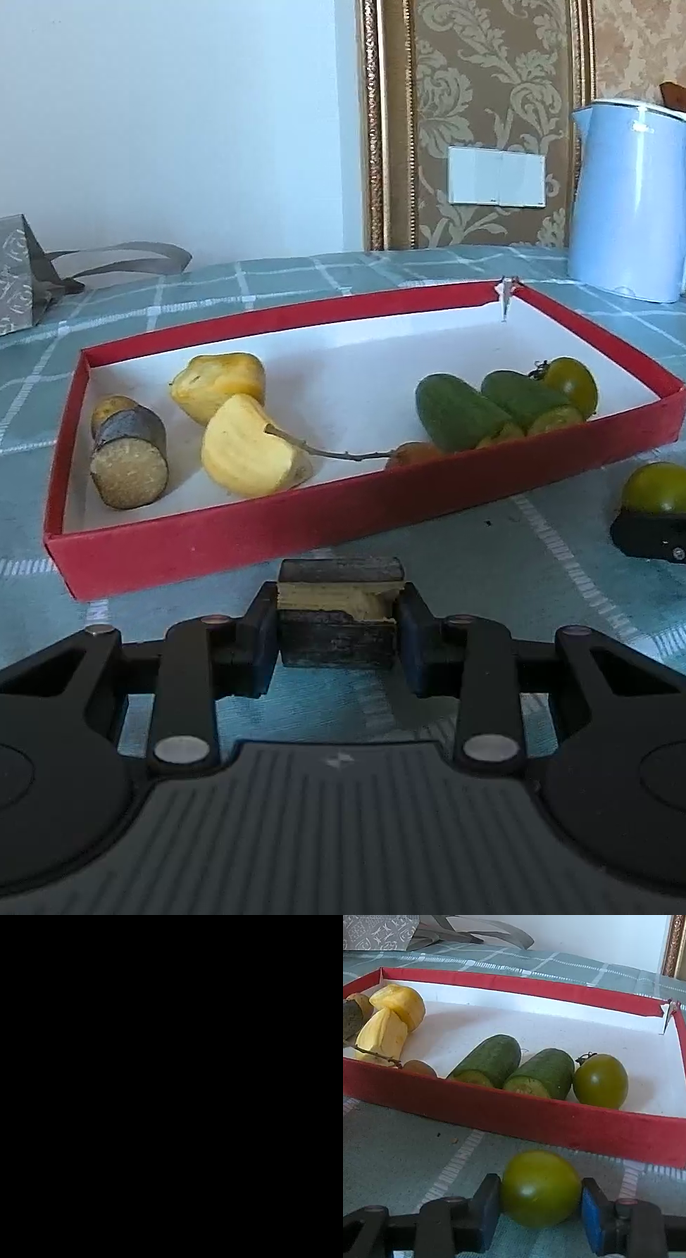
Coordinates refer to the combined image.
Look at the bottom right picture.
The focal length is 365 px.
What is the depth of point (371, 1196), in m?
0.160
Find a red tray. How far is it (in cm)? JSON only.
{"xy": [473, 1119], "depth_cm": 20.4}
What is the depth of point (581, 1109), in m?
0.184
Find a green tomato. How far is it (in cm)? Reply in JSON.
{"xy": [600, 1079], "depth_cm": 21.1}
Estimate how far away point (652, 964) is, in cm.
73.6
